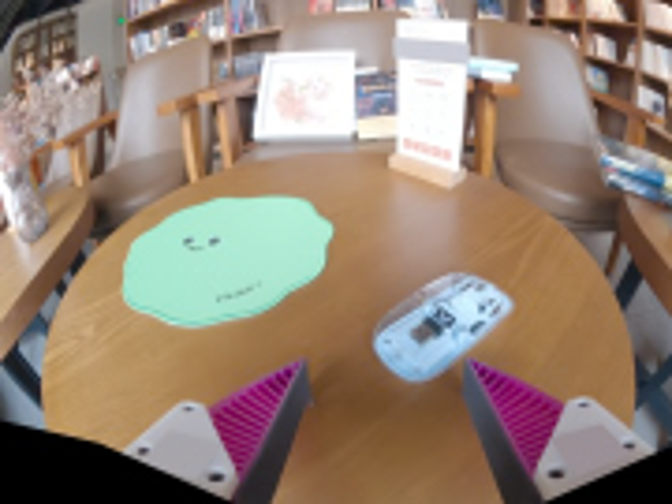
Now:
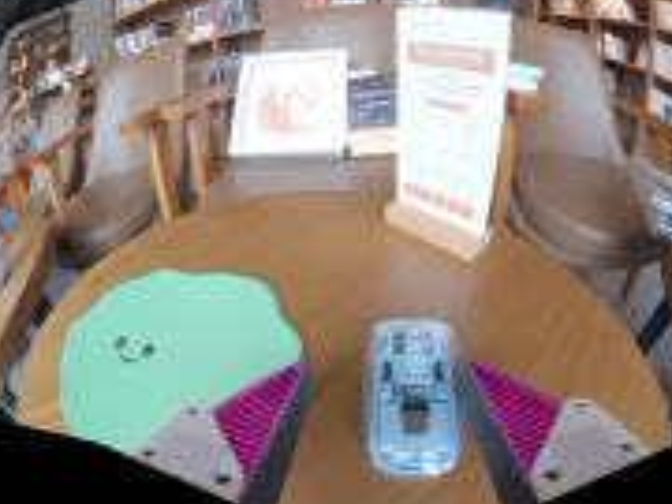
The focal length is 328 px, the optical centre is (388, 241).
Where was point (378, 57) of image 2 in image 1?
[381, 57]
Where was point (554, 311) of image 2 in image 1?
[509, 216]
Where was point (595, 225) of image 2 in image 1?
[566, 190]
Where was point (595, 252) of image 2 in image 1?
[565, 212]
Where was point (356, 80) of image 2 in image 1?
[362, 76]
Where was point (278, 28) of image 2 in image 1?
[293, 30]
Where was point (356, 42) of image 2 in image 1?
[362, 44]
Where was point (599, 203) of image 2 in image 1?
[571, 175]
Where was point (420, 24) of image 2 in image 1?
[413, 29]
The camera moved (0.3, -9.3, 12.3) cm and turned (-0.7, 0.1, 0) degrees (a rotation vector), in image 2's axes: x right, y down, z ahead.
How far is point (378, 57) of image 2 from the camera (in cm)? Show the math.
In image 1: (381, 57)
Lens distortion: too large to triangulate
Depth by eye ≈ 80.3 cm
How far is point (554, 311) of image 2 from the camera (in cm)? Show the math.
In image 1: (509, 216)
Lens distortion: too large to triangulate
Depth by eye ≈ 24.7 cm
